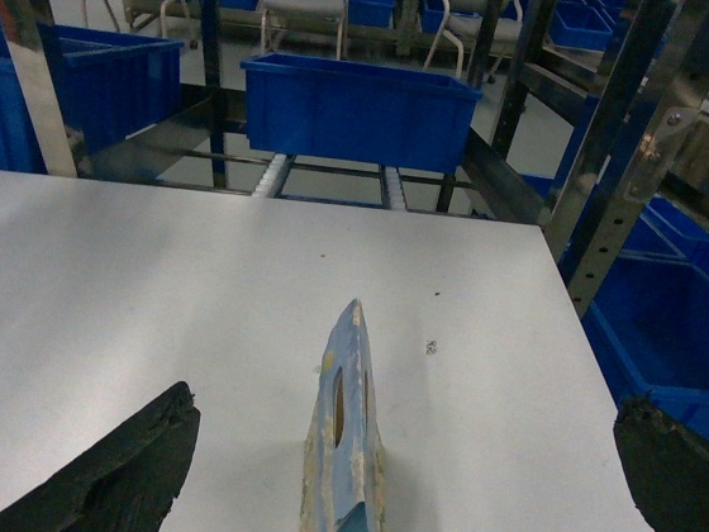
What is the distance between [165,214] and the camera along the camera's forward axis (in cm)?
59.0

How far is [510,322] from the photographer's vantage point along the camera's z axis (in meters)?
0.50

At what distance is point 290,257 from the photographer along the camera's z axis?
1.795 feet

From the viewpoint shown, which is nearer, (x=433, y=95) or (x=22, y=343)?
(x=22, y=343)

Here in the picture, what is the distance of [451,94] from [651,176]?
443 mm

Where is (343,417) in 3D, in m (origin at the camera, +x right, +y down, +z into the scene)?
(-0.005, 0.073, 0.243)

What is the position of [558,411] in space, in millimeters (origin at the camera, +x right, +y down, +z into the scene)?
(170, 121, 415)

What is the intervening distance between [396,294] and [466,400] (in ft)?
0.46

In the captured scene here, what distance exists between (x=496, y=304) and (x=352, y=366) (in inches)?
12.20

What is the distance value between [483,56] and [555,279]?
0.78 meters

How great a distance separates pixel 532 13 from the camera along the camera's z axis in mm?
1068

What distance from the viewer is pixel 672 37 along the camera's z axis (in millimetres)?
548

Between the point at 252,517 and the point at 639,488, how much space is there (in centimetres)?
28.5

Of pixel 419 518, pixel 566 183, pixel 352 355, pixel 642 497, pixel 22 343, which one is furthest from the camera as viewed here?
pixel 566 183

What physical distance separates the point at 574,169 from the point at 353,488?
0.52m

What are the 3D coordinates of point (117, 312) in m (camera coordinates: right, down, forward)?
(-0.214, 0.042, 0.459)

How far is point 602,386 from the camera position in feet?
1.45

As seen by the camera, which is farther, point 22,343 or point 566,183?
point 566,183

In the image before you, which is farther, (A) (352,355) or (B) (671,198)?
(B) (671,198)

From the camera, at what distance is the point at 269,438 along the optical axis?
368mm

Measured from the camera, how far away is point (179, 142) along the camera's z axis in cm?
104.6

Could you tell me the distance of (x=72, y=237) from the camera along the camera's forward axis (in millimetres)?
543

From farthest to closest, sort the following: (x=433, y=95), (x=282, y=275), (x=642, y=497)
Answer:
(x=433, y=95)
(x=282, y=275)
(x=642, y=497)
